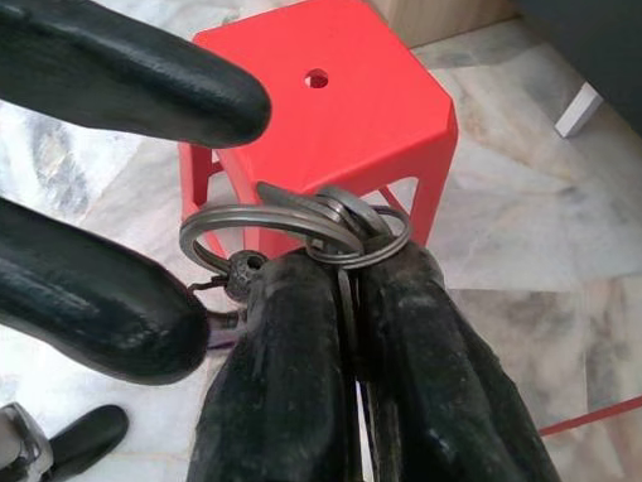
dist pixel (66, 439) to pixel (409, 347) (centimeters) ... 80.2
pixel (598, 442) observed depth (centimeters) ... 29.3
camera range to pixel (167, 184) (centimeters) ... 100.0
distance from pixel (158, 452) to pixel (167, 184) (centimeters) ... 49.2
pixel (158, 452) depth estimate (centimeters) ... 76.9
